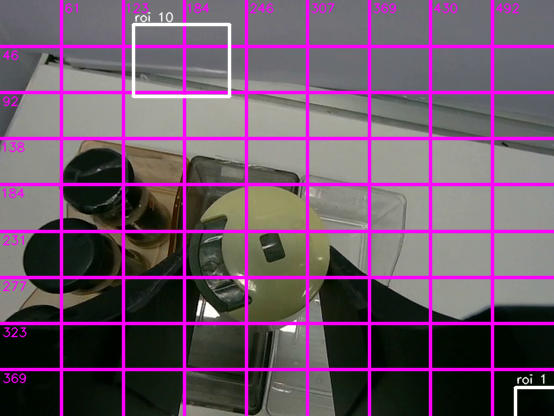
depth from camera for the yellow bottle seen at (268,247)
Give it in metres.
0.115 metres
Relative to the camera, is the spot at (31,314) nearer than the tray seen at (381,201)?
yes
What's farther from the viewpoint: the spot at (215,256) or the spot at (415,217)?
the spot at (415,217)
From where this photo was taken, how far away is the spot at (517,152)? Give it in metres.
0.342 metres
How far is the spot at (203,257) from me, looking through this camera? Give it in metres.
0.115 metres
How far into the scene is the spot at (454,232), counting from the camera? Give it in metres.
0.312 metres
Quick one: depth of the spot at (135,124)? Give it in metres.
0.326 metres
